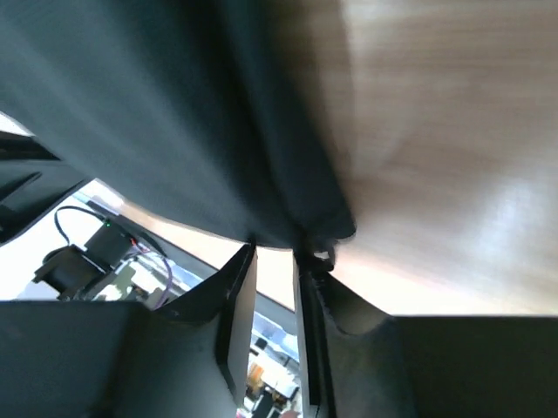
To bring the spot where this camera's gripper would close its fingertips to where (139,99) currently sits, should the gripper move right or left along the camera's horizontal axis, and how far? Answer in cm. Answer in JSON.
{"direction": "left", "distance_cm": 3.3}

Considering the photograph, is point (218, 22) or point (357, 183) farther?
point (357, 183)

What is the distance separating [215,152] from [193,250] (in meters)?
0.334

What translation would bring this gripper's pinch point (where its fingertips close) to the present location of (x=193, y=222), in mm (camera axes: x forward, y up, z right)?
(0, 12, -35)

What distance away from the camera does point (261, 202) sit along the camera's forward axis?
0.345 feet

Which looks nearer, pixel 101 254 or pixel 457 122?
pixel 457 122

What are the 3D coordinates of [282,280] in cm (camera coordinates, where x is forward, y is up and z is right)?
(26.4, -5.6, 0.2)

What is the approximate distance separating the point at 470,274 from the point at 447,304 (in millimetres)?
32

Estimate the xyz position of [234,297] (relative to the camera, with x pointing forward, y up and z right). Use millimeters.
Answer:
(85, -22, -11)

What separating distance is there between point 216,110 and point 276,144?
0.061 ft

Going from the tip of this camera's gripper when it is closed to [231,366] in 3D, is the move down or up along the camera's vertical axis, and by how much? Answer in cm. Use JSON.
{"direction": "down", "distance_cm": 1.7}

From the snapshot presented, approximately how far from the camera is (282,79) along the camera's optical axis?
3.08 inches

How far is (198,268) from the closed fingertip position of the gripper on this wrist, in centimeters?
36.2

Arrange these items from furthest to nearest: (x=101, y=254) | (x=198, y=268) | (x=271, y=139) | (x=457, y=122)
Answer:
1. (x=101, y=254)
2. (x=198, y=268)
3. (x=271, y=139)
4. (x=457, y=122)

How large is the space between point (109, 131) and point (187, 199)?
3.6cm

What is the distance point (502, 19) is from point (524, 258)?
62 mm

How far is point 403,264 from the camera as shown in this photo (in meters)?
0.126

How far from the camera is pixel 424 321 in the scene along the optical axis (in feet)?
0.110

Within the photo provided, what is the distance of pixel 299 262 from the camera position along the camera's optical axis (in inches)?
4.68

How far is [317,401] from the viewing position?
2.96 inches

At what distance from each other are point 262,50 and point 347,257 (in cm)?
10.2

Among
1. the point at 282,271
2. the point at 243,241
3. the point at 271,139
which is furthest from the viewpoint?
the point at 282,271

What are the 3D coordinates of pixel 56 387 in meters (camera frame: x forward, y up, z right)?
(0.030, -0.016, -0.020)

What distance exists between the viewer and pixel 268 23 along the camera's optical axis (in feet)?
0.230

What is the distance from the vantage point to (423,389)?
30 mm

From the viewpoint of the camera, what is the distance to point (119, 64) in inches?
3.07
